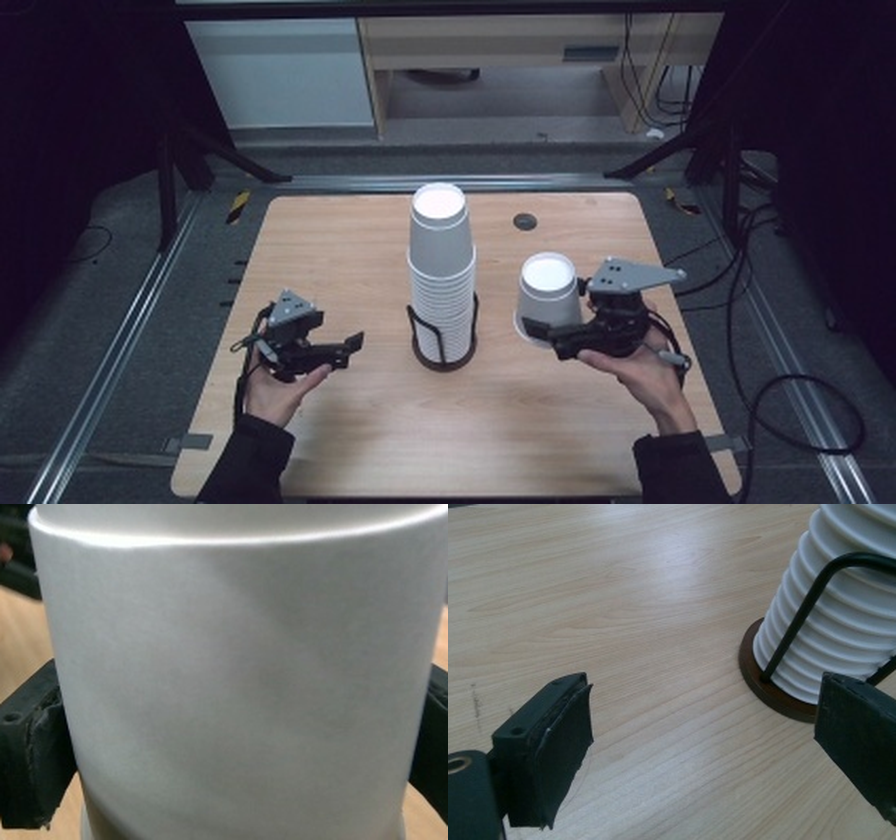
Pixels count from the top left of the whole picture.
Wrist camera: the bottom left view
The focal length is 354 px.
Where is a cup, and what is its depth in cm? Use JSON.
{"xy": [249, 652], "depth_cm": 4.5}
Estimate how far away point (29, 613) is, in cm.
47.7
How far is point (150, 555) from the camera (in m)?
0.04
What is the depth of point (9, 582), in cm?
28.8
